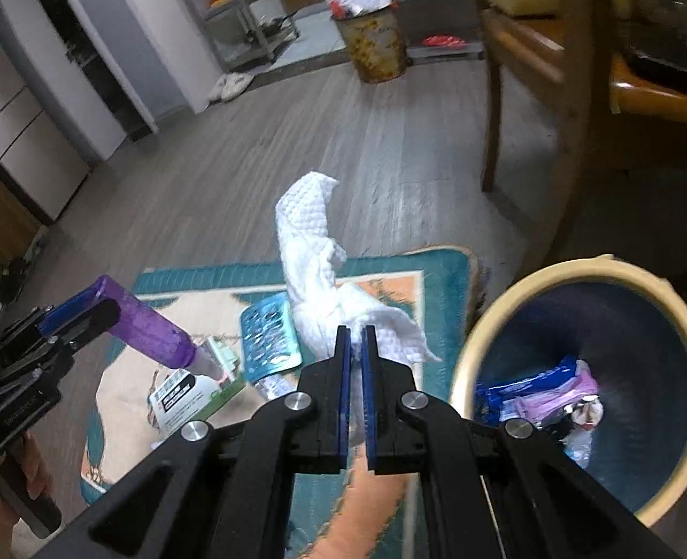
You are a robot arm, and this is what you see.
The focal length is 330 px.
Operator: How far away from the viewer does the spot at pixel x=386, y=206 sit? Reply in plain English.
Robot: The spot at pixel x=386, y=206 has a depth from the camera of 725 mm.
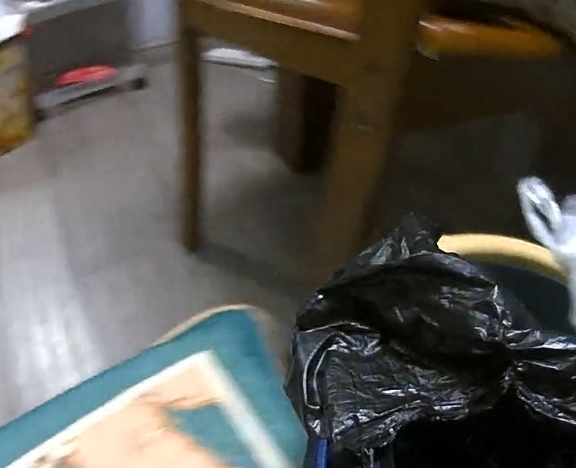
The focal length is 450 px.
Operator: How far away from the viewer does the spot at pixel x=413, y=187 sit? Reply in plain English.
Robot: The spot at pixel x=413, y=187 has a depth from the camera of 863 mm.
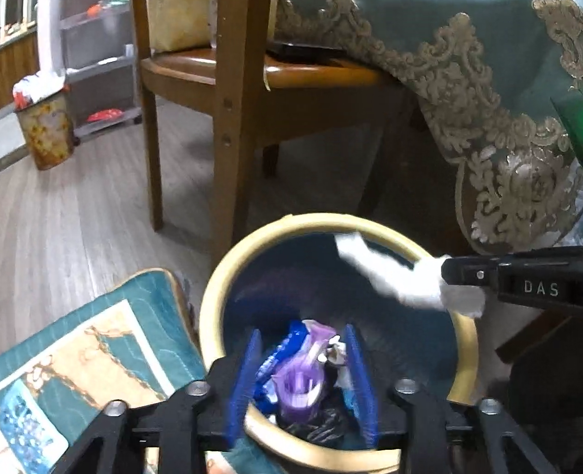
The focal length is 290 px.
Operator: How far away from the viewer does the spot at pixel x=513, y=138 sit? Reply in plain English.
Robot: The spot at pixel x=513, y=138 has a depth from the camera of 218 mm.
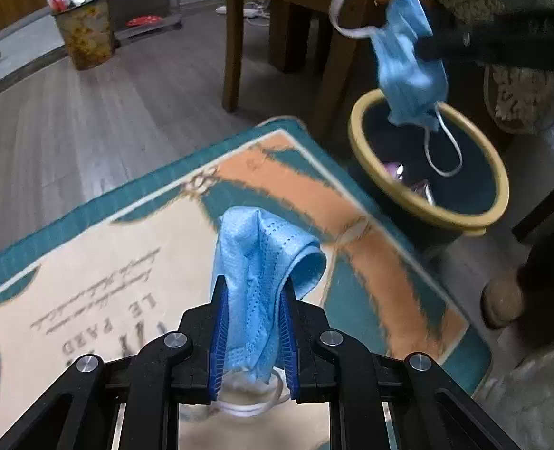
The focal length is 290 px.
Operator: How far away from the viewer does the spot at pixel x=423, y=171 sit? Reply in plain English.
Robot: The spot at pixel x=423, y=171 has a depth from the camera of 505 mm.
